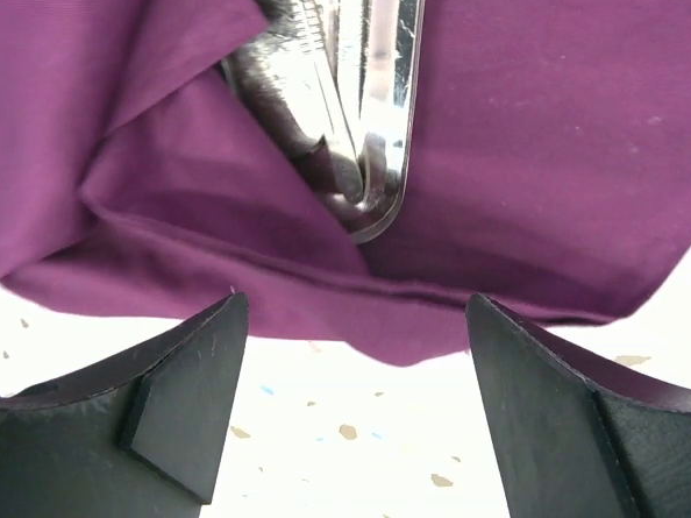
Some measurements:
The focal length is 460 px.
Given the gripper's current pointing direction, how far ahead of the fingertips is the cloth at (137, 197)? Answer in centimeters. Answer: 5.5 cm
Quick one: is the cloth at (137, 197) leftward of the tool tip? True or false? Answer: true
